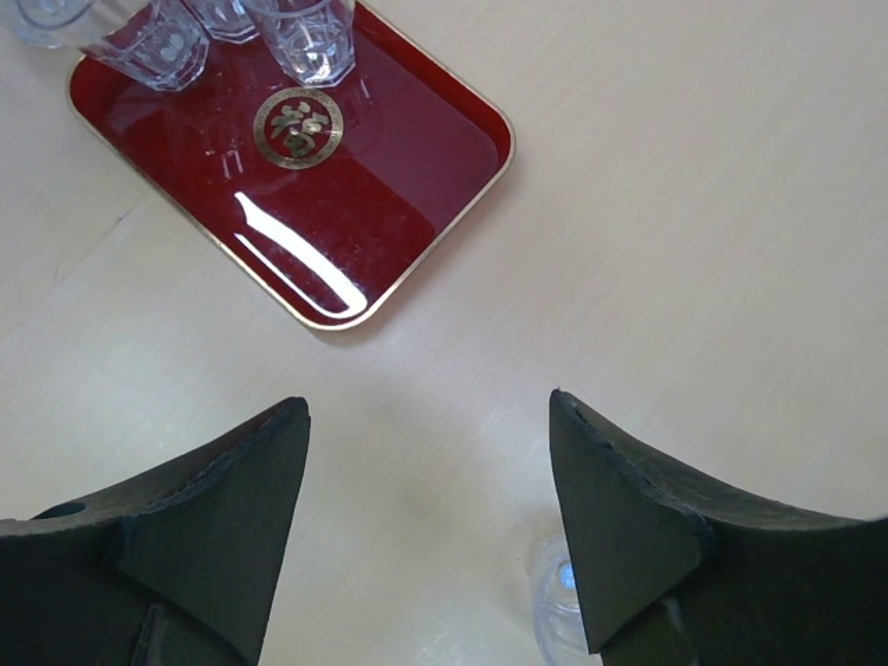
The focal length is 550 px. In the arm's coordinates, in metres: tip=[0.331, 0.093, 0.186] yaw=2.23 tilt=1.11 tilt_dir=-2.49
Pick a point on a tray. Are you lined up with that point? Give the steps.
Tray: pixel (390, 182)
Where the gripper would land if lowered straight down: (435, 438)
Offset right in the picture ≈ -0.026 m
Offset up in the picture ≈ 0.151 m
Picture right, in the arm's axes = (cos(yaw), sin(yaw)) = (cos(2.23), sin(2.23)) = (-0.612, 0.790)
Picture up, in the arm's axes = (-sin(yaw), cos(yaw)) = (-0.790, -0.612)
Move = offset right * picture right + offset up * picture up = -0.026 * (-0.612, 0.790) + 0.151 * (-0.790, -0.612) = (-0.103, -0.113) m
New position = tip + move = (0.331, 0.093) + (-0.103, -0.113) = (0.228, -0.020) m
Distance to move = sqrt((-0.103)^2 + (-0.113)^2) = 0.153 m
Lined up (within 0.02 m)? 0.153 >= 0.02, so no
